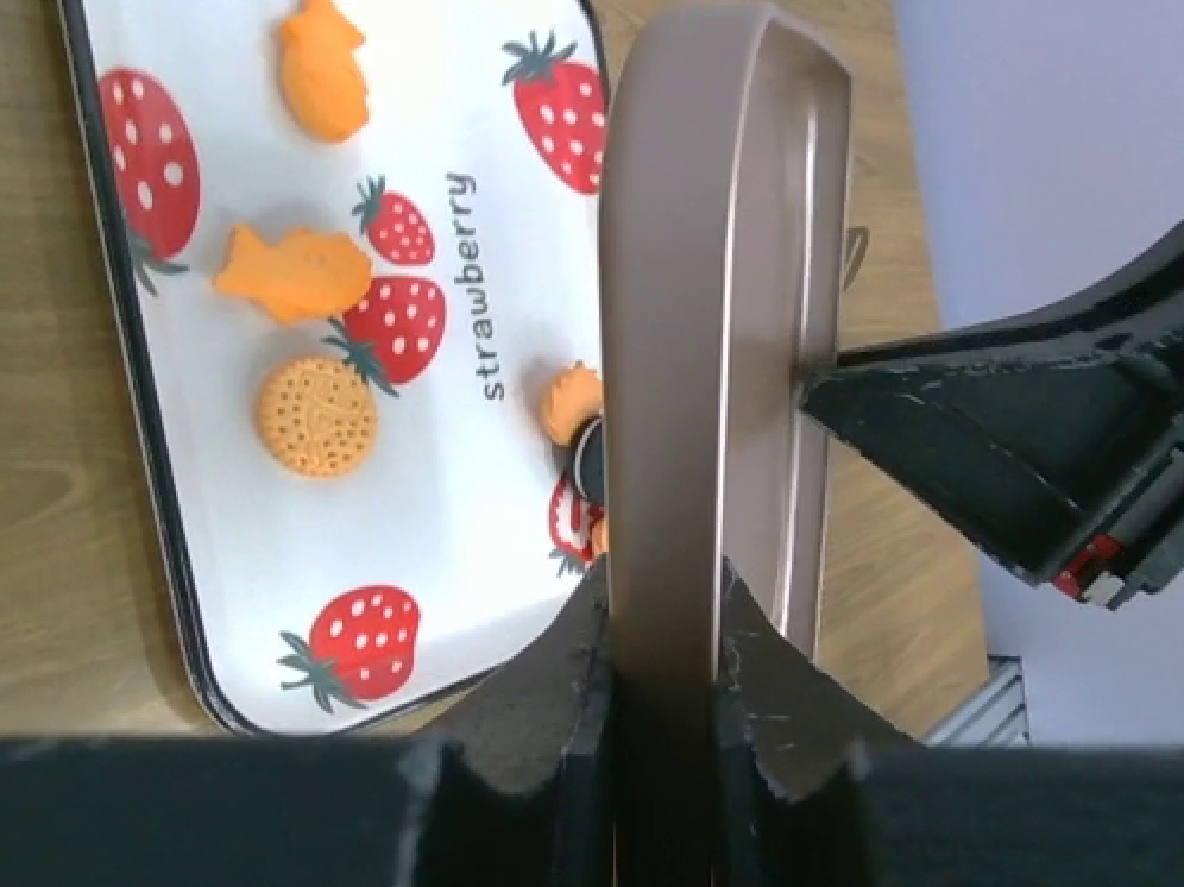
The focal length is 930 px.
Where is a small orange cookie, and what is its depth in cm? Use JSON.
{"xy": [315, 414], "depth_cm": 36.0}
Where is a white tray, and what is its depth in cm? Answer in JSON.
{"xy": [452, 526], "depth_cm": 42.0}
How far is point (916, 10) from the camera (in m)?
0.888
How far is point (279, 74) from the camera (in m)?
0.371
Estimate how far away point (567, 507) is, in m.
0.473
